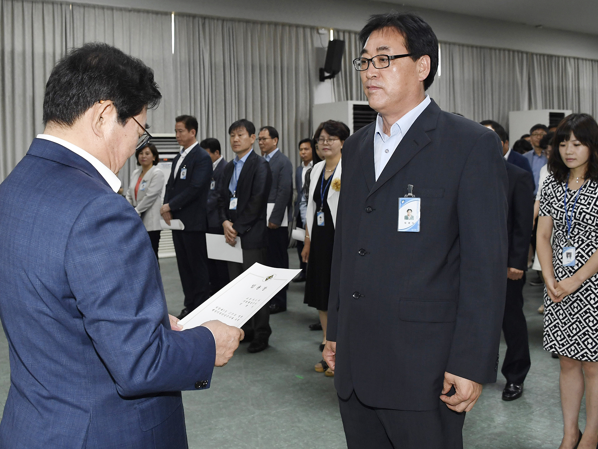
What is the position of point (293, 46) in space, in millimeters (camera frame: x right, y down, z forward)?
(-89, -2965, 9149)

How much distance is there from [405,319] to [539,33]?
12.2m

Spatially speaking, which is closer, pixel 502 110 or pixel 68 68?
pixel 68 68

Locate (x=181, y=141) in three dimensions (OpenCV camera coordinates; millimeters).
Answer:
(-1069, -760, 5003)

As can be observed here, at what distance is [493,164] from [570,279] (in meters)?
1.27

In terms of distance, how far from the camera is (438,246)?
1.39 metres

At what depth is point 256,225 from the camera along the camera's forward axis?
411cm

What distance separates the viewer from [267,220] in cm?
482

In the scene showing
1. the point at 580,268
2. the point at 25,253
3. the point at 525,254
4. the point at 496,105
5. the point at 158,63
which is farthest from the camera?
the point at 496,105

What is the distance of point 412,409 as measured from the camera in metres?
1.41

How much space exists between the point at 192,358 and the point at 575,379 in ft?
6.53

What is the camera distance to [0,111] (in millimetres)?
7262

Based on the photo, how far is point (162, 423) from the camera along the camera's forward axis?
3.64 ft

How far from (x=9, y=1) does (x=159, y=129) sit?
2511 mm

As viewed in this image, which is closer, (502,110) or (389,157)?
(389,157)

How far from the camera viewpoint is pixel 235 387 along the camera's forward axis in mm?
3334

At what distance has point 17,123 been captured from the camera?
24.0 feet

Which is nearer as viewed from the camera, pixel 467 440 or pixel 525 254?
pixel 467 440

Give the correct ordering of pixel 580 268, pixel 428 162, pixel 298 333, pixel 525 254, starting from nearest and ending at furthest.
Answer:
pixel 428 162 → pixel 580 268 → pixel 525 254 → pixel 298 333

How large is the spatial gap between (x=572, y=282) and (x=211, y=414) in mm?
1909

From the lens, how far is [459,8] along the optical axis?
33.3 ft

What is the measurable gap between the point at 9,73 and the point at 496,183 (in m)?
7.55

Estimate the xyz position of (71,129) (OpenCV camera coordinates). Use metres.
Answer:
(-0.43, -0.18, 1.04)
